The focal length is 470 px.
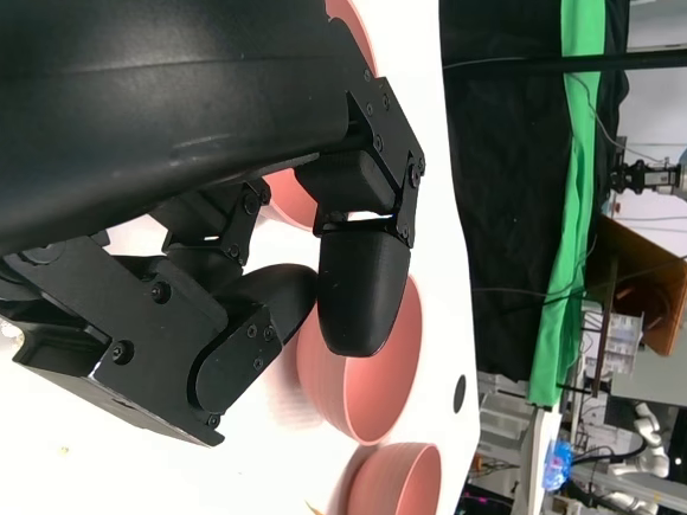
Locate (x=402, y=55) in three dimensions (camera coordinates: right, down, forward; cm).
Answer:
(5.5, -18.9, 43.5)

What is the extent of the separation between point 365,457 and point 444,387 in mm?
236

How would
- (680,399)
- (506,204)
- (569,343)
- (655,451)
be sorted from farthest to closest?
(655,451)
(680,399)
(569,343)
(506,204)

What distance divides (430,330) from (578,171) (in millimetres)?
486

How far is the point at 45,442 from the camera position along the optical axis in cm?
18.2

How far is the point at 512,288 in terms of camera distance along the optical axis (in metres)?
1.000

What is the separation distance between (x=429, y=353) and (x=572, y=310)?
0.668 metres

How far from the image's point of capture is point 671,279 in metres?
1.022

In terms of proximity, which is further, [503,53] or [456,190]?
[456,190]

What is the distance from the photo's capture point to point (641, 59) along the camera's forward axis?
2.137 feet

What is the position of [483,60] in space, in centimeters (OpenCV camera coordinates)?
(22.7, -31.8, 75.2)

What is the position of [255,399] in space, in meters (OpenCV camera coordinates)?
(-0.055, 0.089, 0.294)

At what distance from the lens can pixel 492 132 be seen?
2.724ft

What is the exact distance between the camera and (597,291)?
3.655ft

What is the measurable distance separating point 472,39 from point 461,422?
0.616 metres

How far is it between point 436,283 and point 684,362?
128.0 cm

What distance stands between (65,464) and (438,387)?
504 millimetres

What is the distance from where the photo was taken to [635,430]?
2.673 m

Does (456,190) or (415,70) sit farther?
(456,190)

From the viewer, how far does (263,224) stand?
0.286m

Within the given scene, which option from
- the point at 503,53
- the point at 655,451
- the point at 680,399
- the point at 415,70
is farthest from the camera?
the point at 655,451

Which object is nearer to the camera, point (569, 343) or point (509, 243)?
point (509, 243)

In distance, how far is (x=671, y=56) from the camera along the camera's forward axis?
640 mm
